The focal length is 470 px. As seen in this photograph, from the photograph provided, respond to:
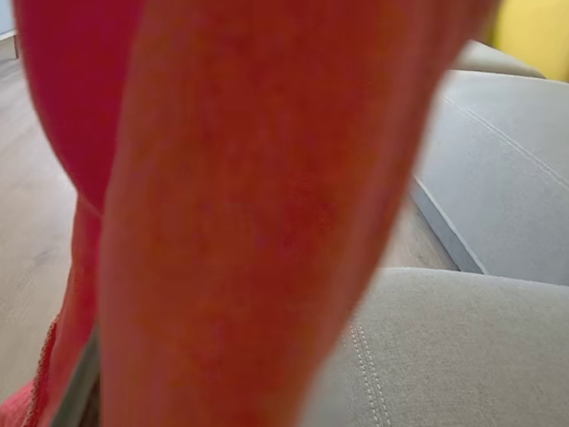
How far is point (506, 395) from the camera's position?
39.8 cm

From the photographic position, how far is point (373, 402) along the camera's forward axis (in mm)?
400

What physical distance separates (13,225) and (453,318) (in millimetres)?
983

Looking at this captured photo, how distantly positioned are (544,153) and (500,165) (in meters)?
0.077

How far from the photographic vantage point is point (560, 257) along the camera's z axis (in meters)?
0.833

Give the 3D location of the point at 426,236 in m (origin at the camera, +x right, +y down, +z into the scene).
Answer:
(0.347, 0.055, 1.340)

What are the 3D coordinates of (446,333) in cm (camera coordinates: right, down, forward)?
(13.1, 10.0, 45.2)

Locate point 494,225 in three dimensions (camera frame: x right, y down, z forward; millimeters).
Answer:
(378, 18, 1007)

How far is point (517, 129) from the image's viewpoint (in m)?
1.051

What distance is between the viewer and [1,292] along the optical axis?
2.800ft

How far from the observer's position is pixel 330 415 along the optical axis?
0.419 metres

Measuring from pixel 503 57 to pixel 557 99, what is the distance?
2.075 ft

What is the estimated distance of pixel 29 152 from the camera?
1.388 metres

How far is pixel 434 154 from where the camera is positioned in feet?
4.266

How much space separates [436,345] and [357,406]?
83mm

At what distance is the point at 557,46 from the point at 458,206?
1.015 meters

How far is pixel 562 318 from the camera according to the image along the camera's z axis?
488 millimetres
